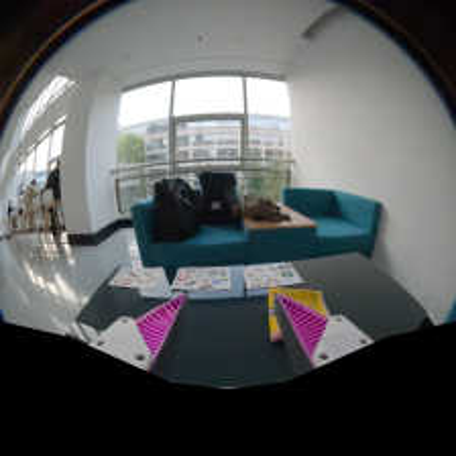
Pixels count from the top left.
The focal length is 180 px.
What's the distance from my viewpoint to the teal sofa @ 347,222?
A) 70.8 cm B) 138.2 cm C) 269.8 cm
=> B) 138.2 cm
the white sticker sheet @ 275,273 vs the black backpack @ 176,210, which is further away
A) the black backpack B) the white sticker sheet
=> A) the black backpack
